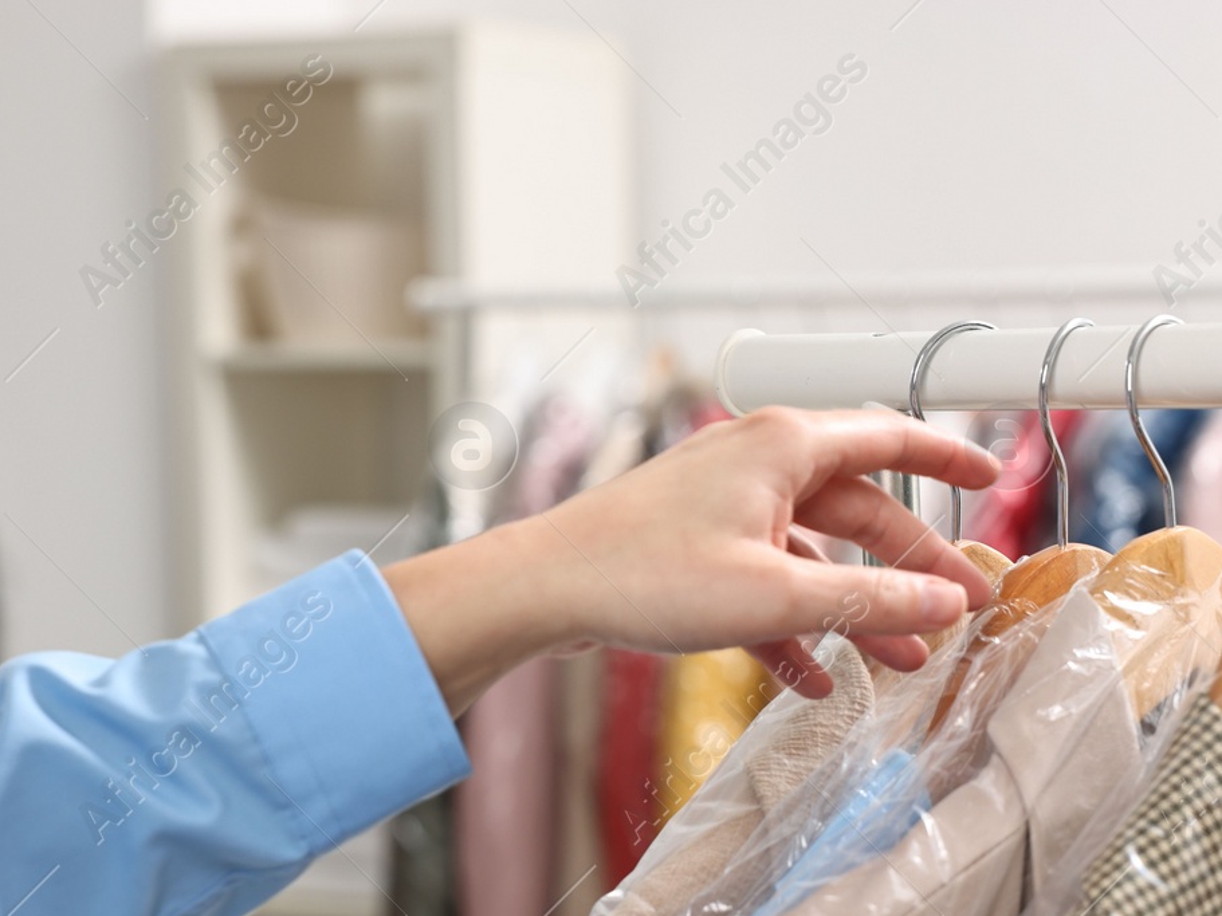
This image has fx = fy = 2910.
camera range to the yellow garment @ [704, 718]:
230.2 cm
